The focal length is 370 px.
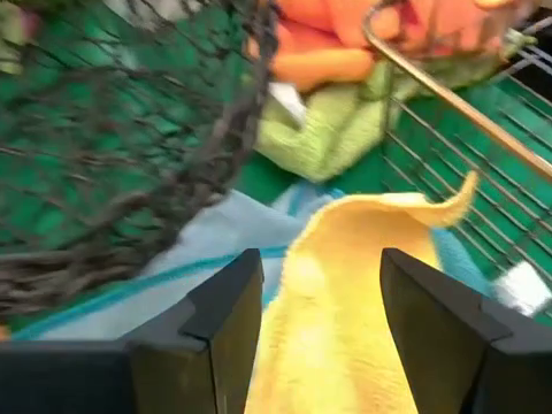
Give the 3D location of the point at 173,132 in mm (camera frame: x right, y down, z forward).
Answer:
(-81, -59, 297)

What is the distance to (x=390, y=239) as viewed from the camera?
157 millimetres

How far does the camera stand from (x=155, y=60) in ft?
1.11

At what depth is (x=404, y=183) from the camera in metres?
0.27

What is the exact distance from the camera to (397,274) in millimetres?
95

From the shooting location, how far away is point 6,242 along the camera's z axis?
0.838 ft

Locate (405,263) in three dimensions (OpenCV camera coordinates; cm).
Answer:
(3.2, 1.4, 9.2)

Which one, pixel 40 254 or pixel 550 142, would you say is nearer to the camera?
pixel 40 254

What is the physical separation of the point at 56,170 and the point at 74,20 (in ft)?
0.63

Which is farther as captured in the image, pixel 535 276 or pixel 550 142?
pixel 550 142

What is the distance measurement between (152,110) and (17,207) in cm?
12.2

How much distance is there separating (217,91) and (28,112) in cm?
16.1

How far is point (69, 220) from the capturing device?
26.3cm

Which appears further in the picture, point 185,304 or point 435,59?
point 435,59

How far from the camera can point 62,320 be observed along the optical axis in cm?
16.8

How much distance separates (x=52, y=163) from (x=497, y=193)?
0.33 m

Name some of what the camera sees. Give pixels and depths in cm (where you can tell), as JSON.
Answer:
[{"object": "yellow towel", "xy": [339, 286]}, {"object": "pale blue cloth", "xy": [184, 270], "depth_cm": 20.1}]

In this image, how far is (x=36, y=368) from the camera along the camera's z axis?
0.115 feet
